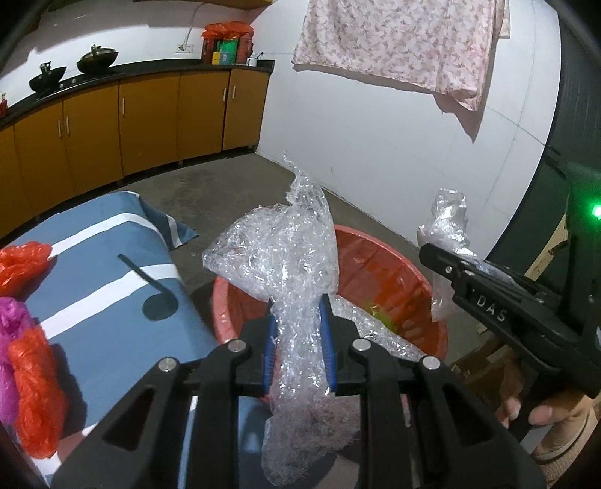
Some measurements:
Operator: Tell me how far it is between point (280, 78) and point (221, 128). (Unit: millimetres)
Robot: 594 mm
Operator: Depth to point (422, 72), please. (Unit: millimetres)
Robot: 792 mm
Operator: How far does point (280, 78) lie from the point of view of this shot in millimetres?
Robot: 1407 mm
